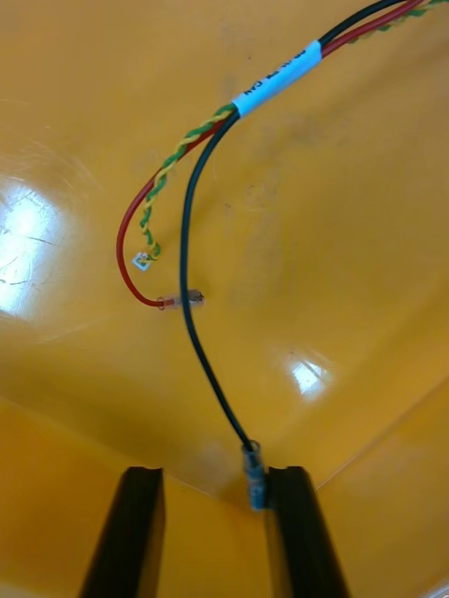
Where along the depth axis is the spot at (275, 39), counting from the camera? No need to be exact. about 12 centimeters
Is the spot at (220, 454) nearer than 30 centimeters to the camera or not? yes
Distance of the spot at (262, 153) from the lens? No need to be exact. about 13 centimeters
Depth comparison between the spot at (45, 502) and the spot at (129, 115): which is farther? the spot at (45, 502)
What's the range from the camera to the spot at (80, 219)? No need to be exact. about 14 centimeters
